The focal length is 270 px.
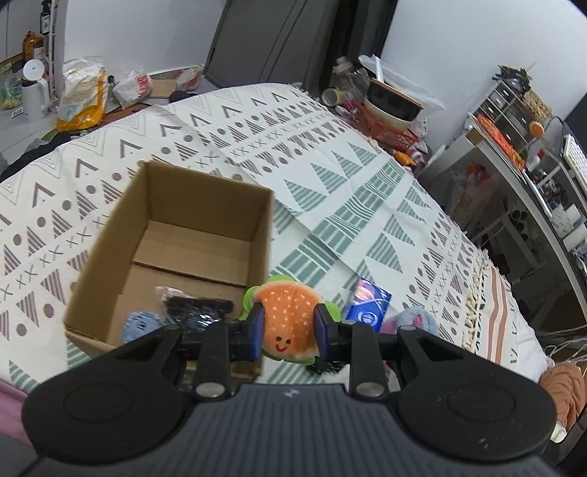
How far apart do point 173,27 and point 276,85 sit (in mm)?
947

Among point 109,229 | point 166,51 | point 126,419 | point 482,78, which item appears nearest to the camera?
point 126,419

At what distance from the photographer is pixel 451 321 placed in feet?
1.403

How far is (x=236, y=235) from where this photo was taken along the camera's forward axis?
0.345m

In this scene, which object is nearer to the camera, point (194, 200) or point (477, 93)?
point (194, 200)

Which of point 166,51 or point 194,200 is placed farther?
point 166,51

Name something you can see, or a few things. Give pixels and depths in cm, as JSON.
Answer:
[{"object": "patterned bedspread", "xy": [330, 176], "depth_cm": 50.6}, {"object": "packet", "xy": [369, 303], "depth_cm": 33.6}, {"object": "burger plush toy", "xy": [288, 319], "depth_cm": 14.2}, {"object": "open cardboard box", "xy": [206, 206], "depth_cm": 30.5}]

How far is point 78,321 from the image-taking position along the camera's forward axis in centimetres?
16.1

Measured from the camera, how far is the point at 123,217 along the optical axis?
0.234 metres

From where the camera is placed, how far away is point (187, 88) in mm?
1247

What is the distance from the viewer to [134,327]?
221 millimetres

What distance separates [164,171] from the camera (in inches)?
10.58

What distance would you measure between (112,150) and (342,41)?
711 mm

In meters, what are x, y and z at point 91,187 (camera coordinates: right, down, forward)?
(-0.282, -0.080, 0.306)

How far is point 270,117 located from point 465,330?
23.08 inches

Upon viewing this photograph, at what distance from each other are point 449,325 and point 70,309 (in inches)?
21.05

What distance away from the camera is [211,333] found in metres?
0.091

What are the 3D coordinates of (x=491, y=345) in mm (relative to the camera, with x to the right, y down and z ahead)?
(414, 210, 425)
